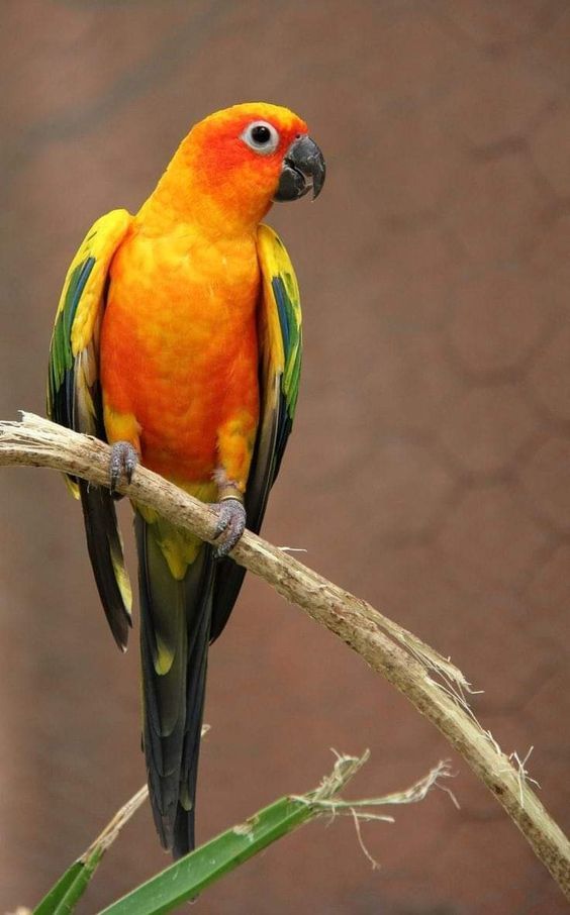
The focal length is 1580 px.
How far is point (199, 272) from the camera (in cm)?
59.0
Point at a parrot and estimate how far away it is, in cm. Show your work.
Position in the image: (184, 405)
Edges: (164, 844), (214, 112)
Span in the image = √((214 − 164)² + (844 − 112)²) = 734 px
True span ≈ 28.0 cm
Distance = focal length × true span / span in the image = 1580 × 28.0 / 734 = 60.3 cm
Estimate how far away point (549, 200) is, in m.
0.769
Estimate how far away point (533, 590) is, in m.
0.784
